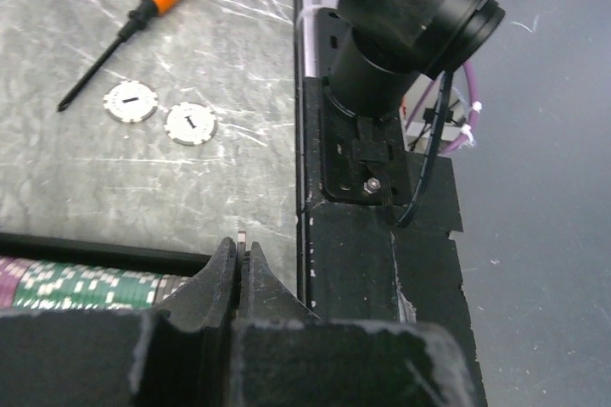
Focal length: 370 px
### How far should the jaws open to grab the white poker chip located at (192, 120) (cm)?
3.8 cm

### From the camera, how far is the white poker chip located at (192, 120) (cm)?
28.6 cm

